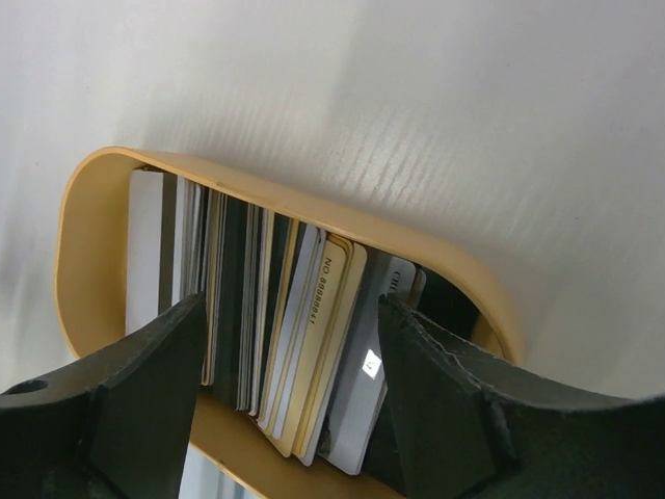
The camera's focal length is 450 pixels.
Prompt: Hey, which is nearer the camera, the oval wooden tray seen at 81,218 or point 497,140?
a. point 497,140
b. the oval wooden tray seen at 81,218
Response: a

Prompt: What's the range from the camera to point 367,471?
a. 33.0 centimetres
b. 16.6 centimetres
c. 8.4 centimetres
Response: b

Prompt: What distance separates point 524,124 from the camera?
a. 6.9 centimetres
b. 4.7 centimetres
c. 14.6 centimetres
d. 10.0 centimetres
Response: c

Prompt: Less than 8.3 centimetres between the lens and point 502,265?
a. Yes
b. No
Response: b

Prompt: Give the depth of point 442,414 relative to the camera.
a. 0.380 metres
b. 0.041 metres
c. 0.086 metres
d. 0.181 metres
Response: c

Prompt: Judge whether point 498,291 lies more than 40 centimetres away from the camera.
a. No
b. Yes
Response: a

